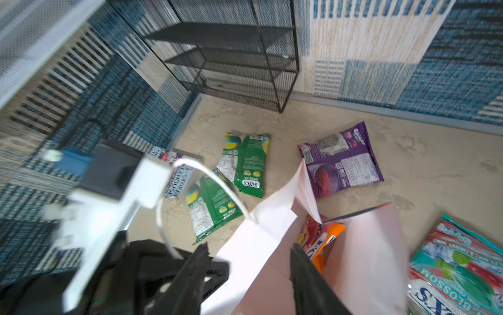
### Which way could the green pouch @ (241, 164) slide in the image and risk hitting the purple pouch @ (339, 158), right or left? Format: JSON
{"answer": "right"}

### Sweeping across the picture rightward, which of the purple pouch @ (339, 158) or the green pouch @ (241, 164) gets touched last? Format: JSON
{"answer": "the purple pouch"}

